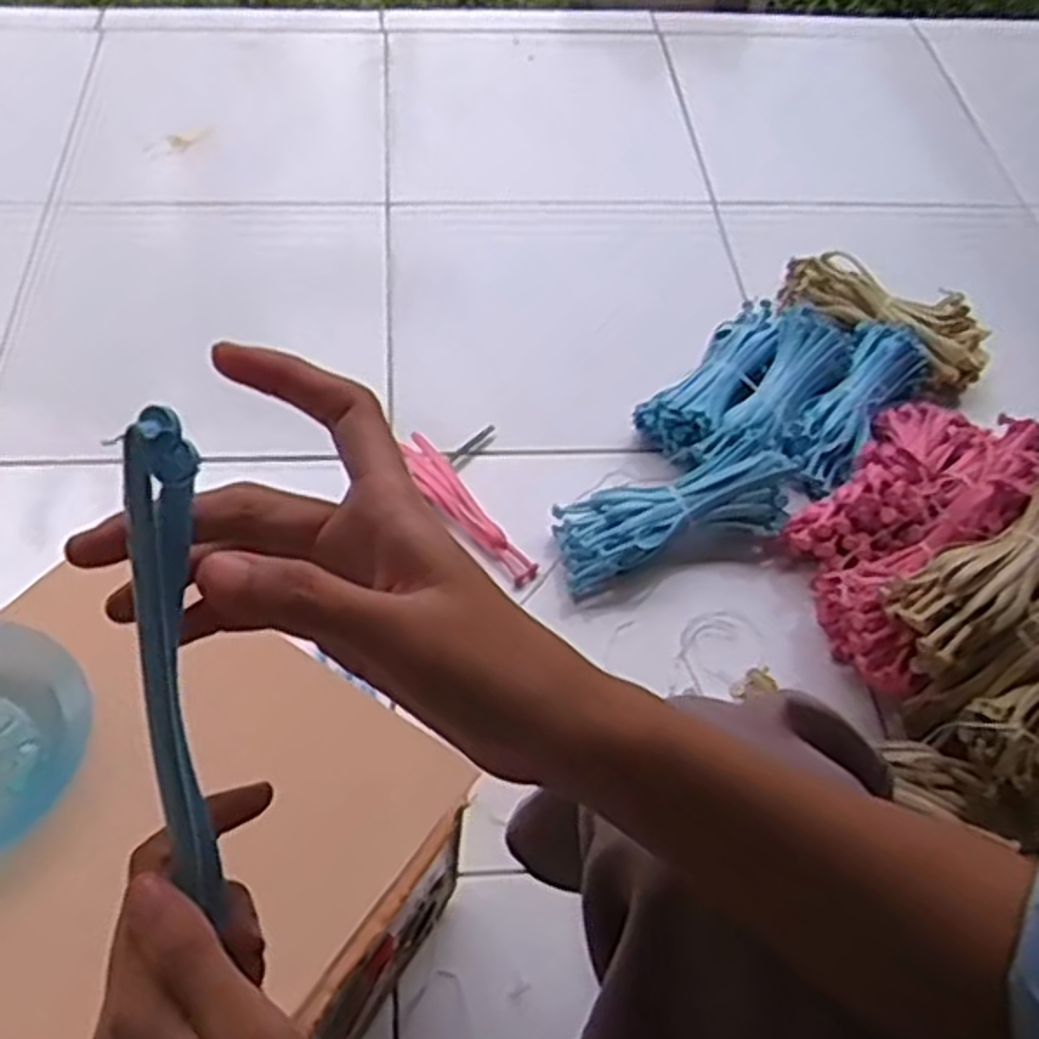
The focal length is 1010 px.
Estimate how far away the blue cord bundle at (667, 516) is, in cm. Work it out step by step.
Opposite edges: (558, 555), (797, 474)
Actual span ≈ 22.3 cm
Apparent span = sqrt((797 - 558)^2 + (555 - 474)^2) = 252 px
Depth = focal length * actual span / apparent span = 1010 * 22.3 / 252 = 89.4 cm
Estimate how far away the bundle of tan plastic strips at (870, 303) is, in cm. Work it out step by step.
Opposite edges: (787, 262), (984, 371)
Actual span ≈ 23.6 cm
Apparent span = sqrt((984 - 787)^2 + (371 - 262)^2) = 225 px
Depth = focal length * actual span / apparent span = 1010 * 23.6 / 225 = 105.9 cm
